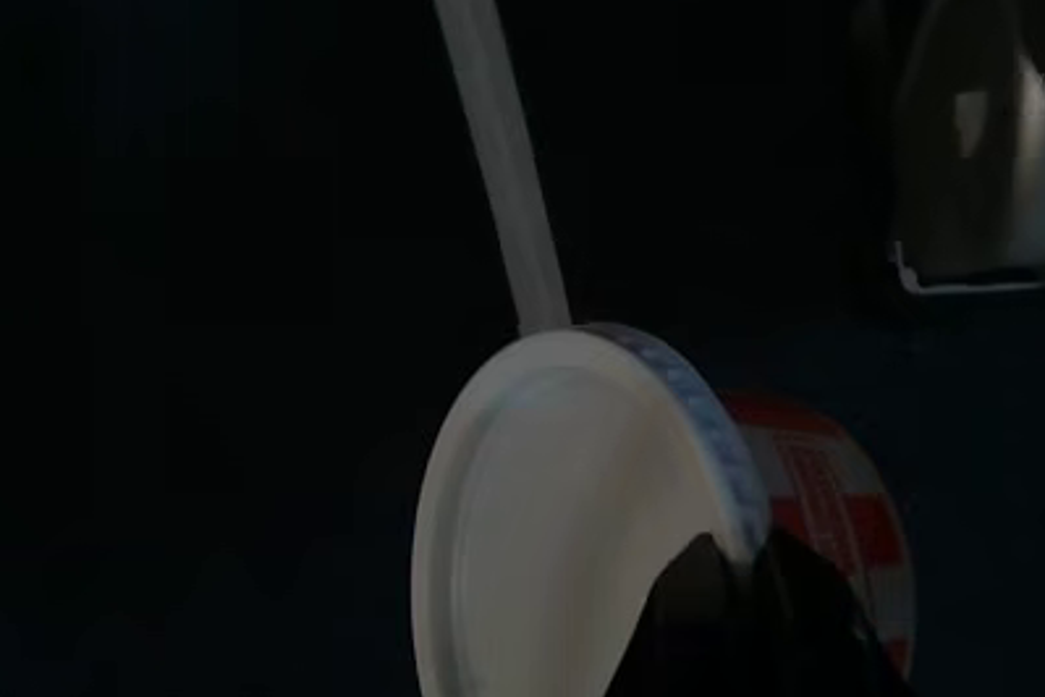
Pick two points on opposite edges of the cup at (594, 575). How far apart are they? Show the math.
Real span ≈ 7.8 cm
Edges: (419, 682), (840, 427)
Span in pixels = √((840 − 419)² + (682 − 427)²) = 492 px
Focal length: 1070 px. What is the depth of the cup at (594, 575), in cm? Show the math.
Depth = focal length × real span ÷ span in pixels = 1070 × 7.8 ÷ 492 = 17.0 cm
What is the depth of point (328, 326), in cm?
51.4
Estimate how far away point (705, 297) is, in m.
0.489
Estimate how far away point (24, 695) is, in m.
0.618
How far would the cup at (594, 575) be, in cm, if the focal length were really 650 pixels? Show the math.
Depth = focal length × real span ÷ span in pixels = 650 × 7.8 ÷ 492 = 10.3 cm
